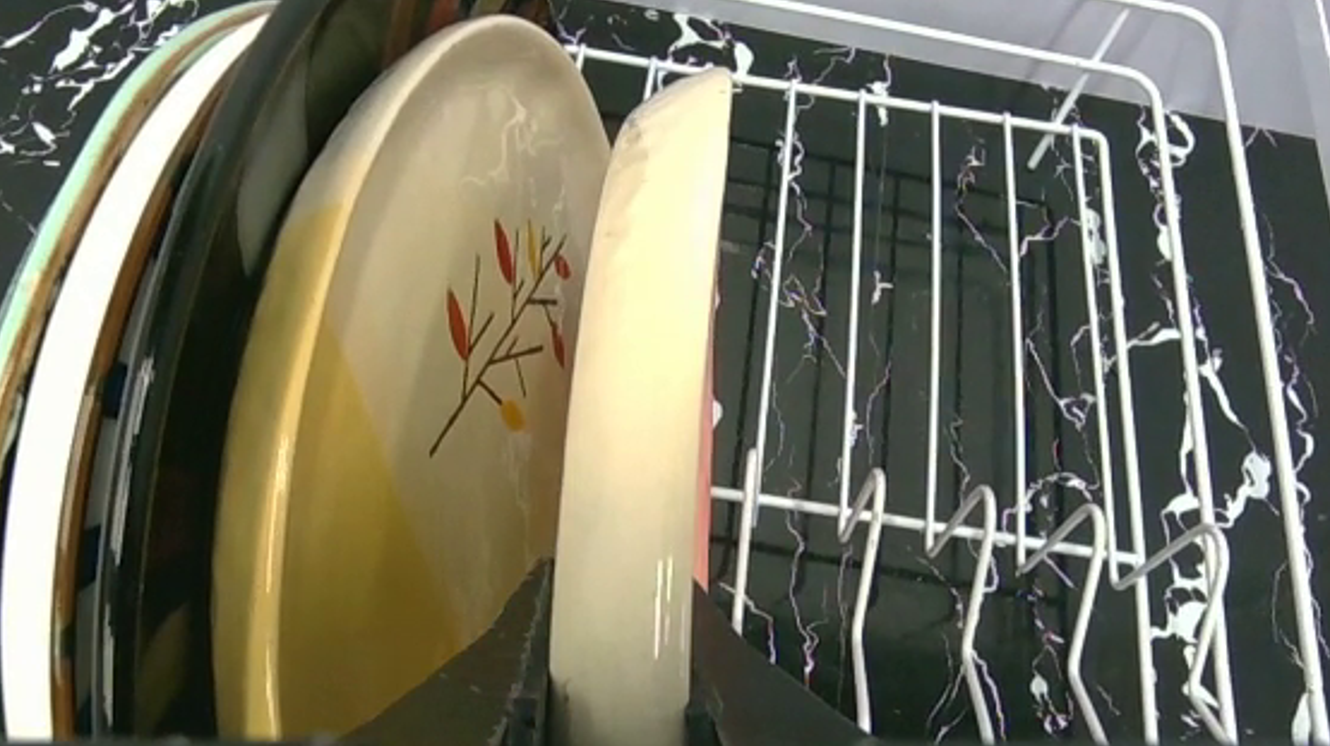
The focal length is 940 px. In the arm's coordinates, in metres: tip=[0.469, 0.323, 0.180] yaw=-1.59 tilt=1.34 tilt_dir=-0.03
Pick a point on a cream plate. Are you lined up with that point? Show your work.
Cream plate: pixel (658, 358)
Going straight down, the gripper lands at: (610, 585)
Error right in the picture ≈ 0.003 m
Error up in the picture ≈ 0.004 m
Picture right, in the arm's axes = (cos(yaw), sin(yaw)) = (cos(-1.59), sin(-1.59)) = (-0.019, -1.000)
Picture up, in the arm's axes = (-sin(yaw), cos(yaw)) = (1.000, -0.019)
Move = error right × picture right + error up × picture up = 0.003 × (-0.019, -1.000) + 0.004 × (1.000, -0.019) = (0.004, -0.003) m
New position = tip + move = (0.469, 0.323) + (0.004, -0.003) = (0.473, 0.320) m
Distance to move = √(0.004² + (-0.003)²) = 0.005 m
Lined up (within 0.02 m)? 0.005 < 0.02, so yes
